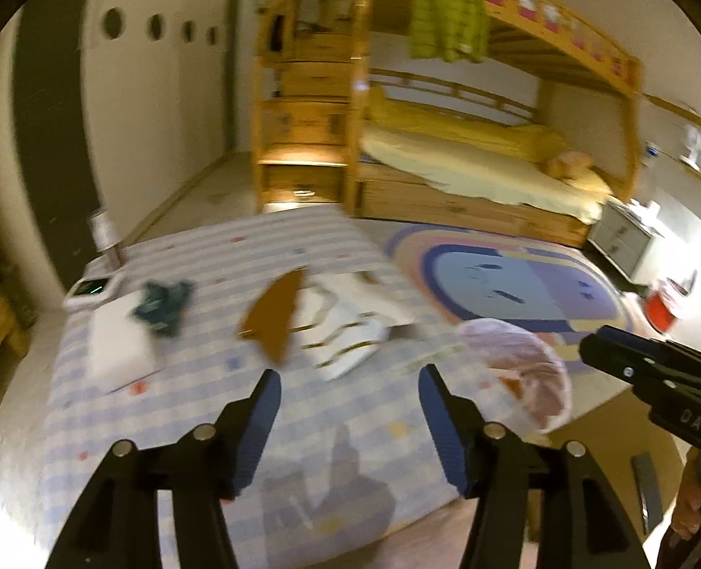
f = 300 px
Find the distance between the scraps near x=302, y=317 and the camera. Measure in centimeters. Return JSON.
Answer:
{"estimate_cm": 29.5}
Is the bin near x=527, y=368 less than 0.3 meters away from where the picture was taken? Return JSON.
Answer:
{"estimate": false}
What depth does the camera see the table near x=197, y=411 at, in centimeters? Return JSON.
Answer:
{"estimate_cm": 20.0}
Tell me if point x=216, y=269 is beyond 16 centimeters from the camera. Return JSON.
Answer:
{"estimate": true}
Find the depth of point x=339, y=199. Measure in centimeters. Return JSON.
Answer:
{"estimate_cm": 151.7}
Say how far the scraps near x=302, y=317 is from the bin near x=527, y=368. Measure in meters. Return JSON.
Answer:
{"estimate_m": 0.493}
